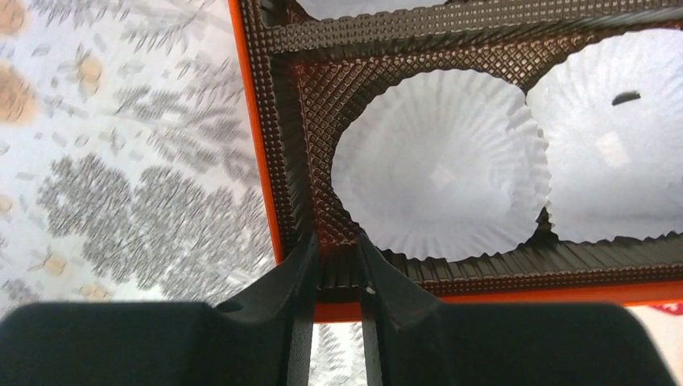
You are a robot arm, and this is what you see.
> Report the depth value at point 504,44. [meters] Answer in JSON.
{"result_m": 0.149}
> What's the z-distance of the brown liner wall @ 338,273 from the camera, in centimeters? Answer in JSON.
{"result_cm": 16.5}
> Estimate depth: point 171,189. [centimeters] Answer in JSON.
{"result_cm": 18.7}
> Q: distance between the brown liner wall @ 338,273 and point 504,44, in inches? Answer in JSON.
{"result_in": 5.0}
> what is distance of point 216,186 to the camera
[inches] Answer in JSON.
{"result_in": 7.3}
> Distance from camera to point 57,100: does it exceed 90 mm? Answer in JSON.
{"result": true}
